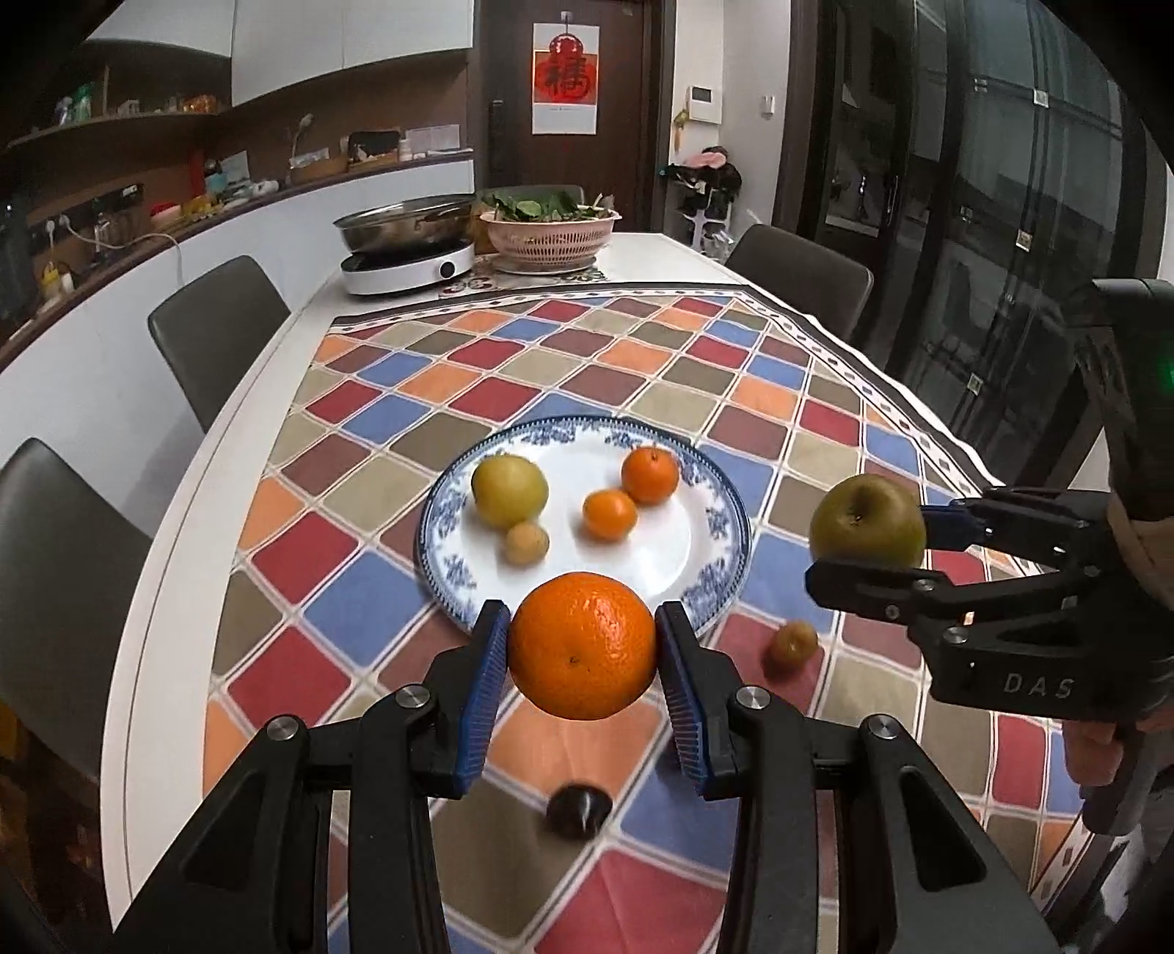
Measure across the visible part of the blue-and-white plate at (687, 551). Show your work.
Real span ≈ 21.7 cm
Edges: (421, 521), (749, 527)
Span in pixels = √((749 − 421)² + (527 − 521)²) = 328 px
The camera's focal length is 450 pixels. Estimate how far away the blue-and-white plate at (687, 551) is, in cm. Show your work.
Depth = focal length × real span ÷ span in pixels = 450 × 21.7 ÷ 328 = 29.8 cm
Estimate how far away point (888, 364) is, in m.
1.290
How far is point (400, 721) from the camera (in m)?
0.067
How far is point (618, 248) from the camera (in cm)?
89.9
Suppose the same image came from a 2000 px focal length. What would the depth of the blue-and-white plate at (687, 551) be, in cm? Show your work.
Depth = focal length × real span ÷ span in pixels = 2000 × 21.7 ÷ 328 = 132.3 cm
